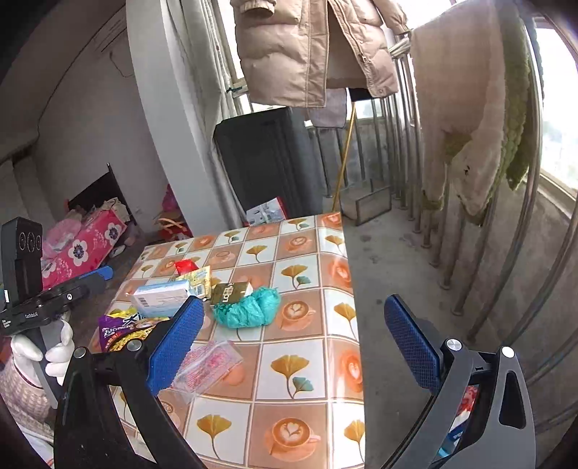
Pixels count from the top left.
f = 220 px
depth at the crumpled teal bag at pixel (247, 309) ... 0.314 meters
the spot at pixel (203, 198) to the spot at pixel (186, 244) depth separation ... 0.596 meters
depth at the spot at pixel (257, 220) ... 1.238 meters
